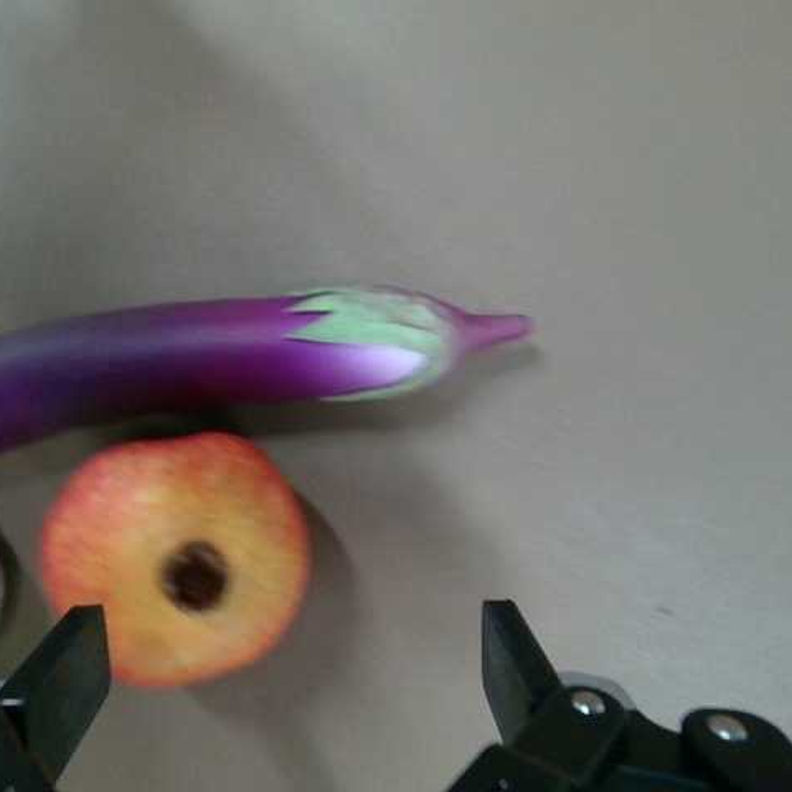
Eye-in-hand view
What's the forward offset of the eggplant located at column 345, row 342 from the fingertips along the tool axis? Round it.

0.05 metres

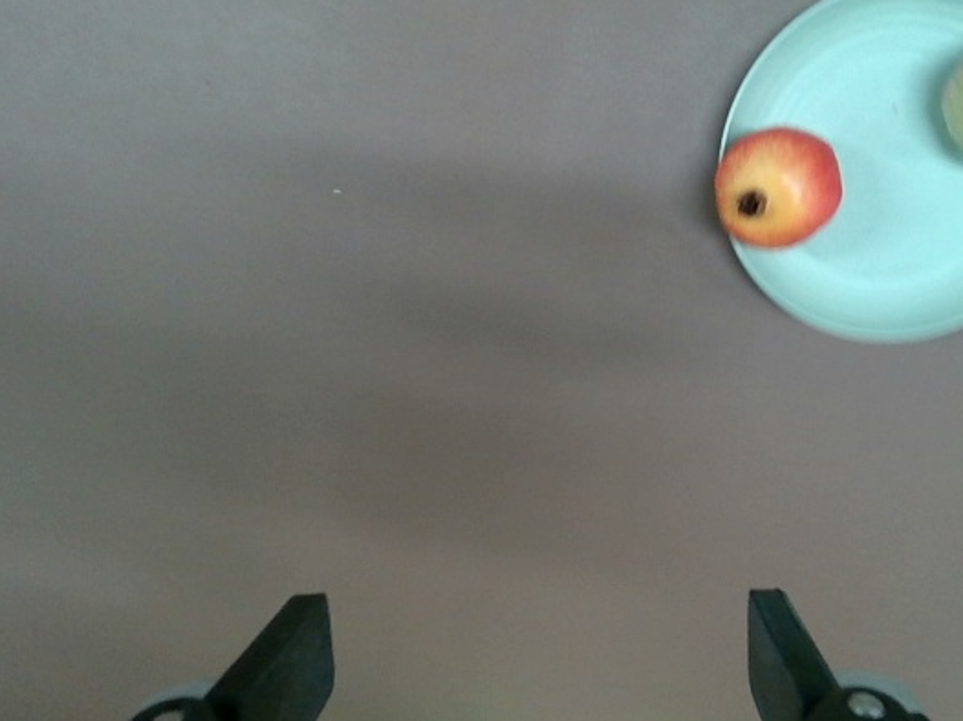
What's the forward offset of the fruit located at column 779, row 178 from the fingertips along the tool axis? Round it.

0.27 metres

